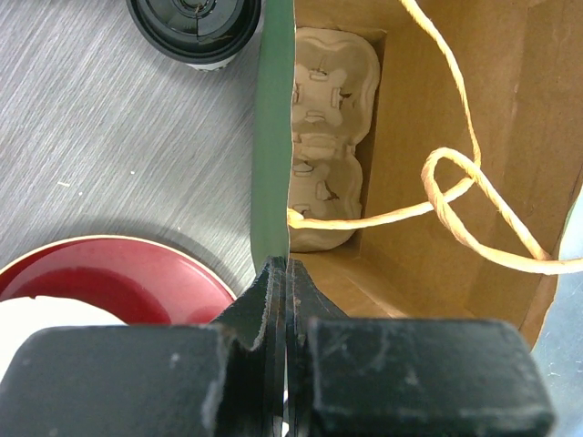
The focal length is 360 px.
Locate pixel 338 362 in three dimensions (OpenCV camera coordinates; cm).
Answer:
(0.4, 1.3, 3.2)

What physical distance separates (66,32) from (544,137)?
0.386 m

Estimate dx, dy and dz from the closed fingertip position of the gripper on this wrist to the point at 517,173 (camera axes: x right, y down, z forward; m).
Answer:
(0.112, -0.041, 0.022)

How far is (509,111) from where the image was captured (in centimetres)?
17.7

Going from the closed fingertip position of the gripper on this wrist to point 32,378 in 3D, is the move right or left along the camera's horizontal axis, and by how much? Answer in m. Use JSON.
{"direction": "left", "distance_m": 0.019}

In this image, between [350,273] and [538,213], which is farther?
[350,273]

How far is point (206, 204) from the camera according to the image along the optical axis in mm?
378

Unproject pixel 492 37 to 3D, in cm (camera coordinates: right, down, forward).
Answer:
(10.5, -9.6, 18.6)

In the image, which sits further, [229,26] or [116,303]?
[116,303]

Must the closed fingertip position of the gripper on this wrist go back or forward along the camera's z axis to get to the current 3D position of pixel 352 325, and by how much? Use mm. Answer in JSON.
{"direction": "back", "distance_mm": 115}

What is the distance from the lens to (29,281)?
14.05 inches

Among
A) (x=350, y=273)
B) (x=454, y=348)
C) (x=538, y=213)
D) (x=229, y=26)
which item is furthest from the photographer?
(x=350, y=273)

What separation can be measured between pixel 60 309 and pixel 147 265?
8.6cm

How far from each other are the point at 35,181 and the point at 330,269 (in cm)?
29.8

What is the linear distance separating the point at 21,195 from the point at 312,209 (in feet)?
0.944

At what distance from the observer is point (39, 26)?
32.2 centimetres

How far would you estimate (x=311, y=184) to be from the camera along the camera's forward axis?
0.355m

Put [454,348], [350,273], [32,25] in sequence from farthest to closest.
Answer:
[32,25], [350,273], [454,348]

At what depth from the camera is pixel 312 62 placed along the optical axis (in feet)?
1.074

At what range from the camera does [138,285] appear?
37.7 centimetres

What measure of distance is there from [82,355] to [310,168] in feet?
1.080

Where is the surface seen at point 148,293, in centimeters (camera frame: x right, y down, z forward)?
(-15.3, 7.8, 38.1)

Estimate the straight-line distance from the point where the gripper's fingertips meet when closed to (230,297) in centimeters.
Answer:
25.2

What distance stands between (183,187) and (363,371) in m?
0.363

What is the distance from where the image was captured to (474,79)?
199 mm

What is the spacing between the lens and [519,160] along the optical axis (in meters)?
0.171

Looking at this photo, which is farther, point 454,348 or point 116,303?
point 116,303
